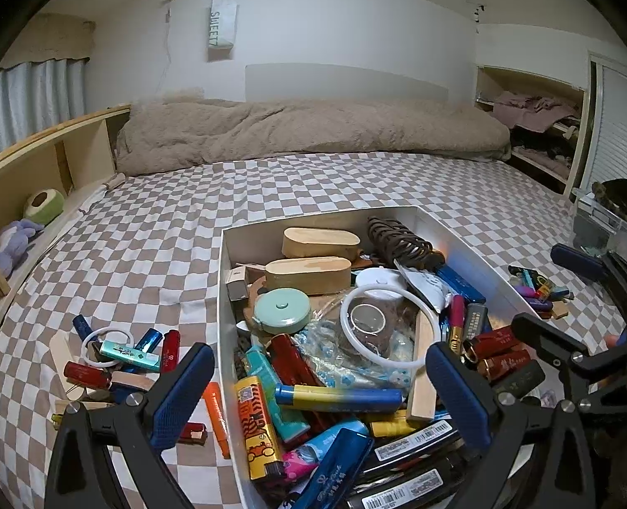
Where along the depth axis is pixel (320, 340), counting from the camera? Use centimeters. 18.7 centimeters
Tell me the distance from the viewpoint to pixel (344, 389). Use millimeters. 143 millimeters
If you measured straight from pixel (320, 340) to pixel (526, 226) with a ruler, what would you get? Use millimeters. 723 millimeters
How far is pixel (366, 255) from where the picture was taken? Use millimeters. 327 millimeters
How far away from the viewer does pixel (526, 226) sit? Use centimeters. 54.3 centimeters
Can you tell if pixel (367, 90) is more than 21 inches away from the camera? Yes
